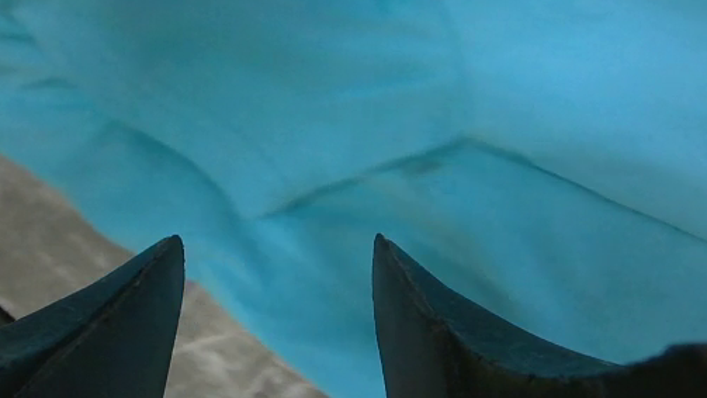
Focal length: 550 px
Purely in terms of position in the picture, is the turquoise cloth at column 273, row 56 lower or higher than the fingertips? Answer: higher
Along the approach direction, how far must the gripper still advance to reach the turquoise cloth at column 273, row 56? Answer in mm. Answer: roughly 68 millimeters
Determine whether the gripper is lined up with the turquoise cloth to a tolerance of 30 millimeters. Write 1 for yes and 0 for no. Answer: 1
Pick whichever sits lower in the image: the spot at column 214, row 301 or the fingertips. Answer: the spot at column 214, row 301
